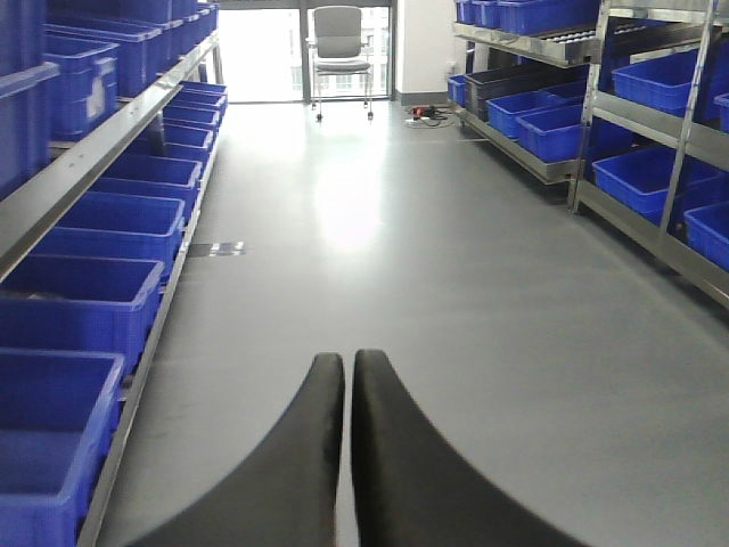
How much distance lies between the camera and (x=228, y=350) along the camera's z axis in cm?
186.2

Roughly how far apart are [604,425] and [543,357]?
31.5cm

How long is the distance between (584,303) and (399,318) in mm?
699

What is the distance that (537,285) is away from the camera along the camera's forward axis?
7.425 feet

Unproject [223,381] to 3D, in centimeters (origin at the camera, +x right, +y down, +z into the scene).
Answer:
(-39.0, 40.4, 171.2)

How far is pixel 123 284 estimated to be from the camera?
1.607m

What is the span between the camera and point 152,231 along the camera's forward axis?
6.610ft

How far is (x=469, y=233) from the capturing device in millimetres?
2815

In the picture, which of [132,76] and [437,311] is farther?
[437,311]

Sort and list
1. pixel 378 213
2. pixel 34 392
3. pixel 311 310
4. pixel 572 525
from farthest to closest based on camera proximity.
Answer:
1. pixel 378 213
2. pixel 311 310
3. pixel 572 525
4. pixel 34 392

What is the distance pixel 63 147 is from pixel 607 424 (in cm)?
146.2

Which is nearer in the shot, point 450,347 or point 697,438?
point 697,438

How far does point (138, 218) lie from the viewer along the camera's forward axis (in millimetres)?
1986

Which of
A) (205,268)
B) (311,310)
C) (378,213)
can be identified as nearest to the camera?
(311,310)

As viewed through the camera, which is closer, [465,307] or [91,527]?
[91,527]

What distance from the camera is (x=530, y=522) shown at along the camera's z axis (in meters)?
0.065

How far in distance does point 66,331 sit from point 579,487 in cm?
127.4

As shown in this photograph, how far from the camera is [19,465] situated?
114.8 centimetres

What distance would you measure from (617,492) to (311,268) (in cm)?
144.4

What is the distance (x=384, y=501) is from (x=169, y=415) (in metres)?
1.650

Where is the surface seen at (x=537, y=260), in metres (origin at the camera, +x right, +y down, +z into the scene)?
(0.809, 0.053, 2.474)

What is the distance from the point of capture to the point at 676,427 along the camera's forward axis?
4.985 feet

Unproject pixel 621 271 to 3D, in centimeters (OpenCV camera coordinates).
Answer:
(110.1, 9.6, 232.0)
